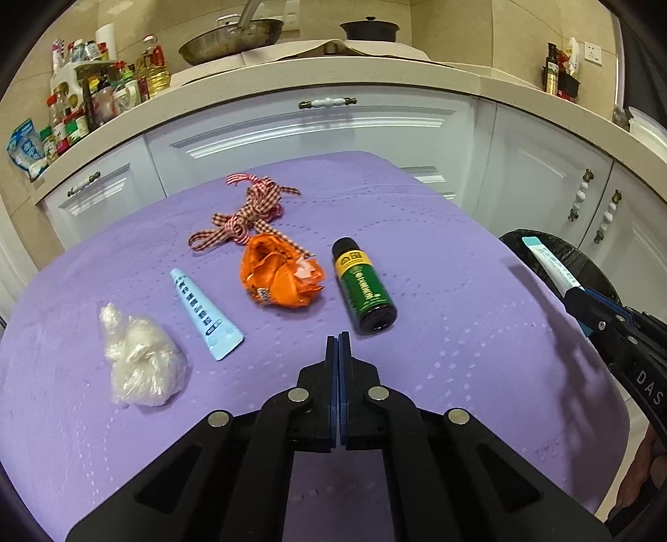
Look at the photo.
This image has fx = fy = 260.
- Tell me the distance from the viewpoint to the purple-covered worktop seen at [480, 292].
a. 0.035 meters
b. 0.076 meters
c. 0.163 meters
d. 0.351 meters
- c
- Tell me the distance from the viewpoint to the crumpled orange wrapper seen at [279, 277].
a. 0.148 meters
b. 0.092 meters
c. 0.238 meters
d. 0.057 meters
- a
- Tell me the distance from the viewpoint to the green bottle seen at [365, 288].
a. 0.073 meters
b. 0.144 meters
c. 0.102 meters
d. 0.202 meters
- b
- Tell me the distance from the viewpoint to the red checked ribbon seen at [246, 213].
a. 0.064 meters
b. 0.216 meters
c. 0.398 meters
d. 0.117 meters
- b
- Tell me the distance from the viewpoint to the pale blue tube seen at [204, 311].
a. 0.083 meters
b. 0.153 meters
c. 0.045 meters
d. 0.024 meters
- b
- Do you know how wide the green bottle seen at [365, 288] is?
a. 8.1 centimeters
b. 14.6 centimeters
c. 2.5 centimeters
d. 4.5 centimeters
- c
